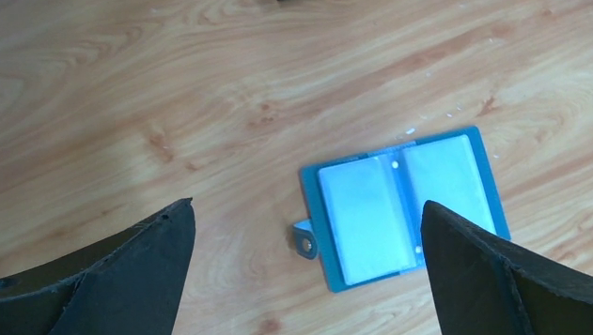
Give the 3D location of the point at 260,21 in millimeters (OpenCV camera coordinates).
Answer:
(-31, -127, 350)

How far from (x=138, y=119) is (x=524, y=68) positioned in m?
0.340

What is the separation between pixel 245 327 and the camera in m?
0.321

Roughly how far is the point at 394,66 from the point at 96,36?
0.834 feet

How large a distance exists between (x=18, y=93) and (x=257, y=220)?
0.722 ft

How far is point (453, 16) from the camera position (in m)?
0.359

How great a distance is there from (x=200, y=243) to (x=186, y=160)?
0.222 ft

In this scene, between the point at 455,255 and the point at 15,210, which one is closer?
the point at 455,255

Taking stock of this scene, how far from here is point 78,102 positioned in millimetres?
335

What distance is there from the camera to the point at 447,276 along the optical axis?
119mm

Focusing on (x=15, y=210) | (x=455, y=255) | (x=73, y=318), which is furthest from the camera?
(x=15, y=210)

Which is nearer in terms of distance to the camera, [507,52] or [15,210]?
[15,210]

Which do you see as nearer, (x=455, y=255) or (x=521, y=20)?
(x=455, y=255)

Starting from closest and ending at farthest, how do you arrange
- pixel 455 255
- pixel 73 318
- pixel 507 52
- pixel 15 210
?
pixel 73 318 → pixel 455 255 → pixel 15 210 → pixel 507 52

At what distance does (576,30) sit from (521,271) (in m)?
0.383

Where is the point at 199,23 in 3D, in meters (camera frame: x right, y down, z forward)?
(-0.082, -0.123, 0.348)

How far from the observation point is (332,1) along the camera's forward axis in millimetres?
355

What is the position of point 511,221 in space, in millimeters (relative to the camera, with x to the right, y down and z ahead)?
(184, 47, 340)

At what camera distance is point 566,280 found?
7.9 centimetres

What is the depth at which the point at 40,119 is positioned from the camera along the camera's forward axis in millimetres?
332

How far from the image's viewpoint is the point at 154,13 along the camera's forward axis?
0.347 meters

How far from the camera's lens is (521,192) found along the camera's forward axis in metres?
0.343

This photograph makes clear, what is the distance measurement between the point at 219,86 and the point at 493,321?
29.3cm
